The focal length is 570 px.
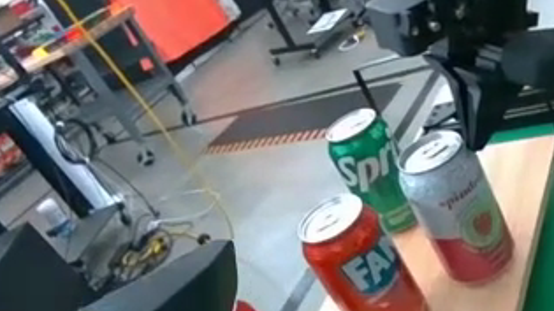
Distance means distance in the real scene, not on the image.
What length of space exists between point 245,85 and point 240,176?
1.59m

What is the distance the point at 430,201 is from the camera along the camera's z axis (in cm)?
42.9

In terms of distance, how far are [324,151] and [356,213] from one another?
258.5cm

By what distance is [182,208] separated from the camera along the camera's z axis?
131.69 inches

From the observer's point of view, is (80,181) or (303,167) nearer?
(303,167)

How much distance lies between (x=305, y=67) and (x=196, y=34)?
2.00m

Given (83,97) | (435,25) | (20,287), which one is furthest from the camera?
(83,97)

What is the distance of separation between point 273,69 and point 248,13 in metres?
1.82

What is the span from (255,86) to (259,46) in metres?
1.03

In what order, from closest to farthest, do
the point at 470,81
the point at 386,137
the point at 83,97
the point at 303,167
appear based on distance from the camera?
the point at 470,81 → the point at 386,137 → the point at 303,167 → the point at 83,97

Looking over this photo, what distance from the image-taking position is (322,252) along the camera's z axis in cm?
41.3

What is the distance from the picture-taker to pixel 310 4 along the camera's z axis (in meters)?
5.15

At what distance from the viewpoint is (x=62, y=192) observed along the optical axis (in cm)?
355.0

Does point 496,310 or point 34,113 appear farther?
point 34,113

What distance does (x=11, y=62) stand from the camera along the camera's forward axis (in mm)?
3243

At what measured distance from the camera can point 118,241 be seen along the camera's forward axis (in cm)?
340.5

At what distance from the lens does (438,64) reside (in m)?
0.40

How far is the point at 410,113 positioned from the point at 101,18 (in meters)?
2.53

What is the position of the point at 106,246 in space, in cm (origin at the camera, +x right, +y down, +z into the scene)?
(-95.0, 52.2, 342.4)

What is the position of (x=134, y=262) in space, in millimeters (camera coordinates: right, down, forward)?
(-709, 548, 3042)

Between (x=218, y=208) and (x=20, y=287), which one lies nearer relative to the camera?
(x=20, y=287)

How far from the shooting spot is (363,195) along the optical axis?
55.9 cm

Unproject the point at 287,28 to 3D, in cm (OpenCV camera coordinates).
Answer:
(11.0, -109.9, 502.2)
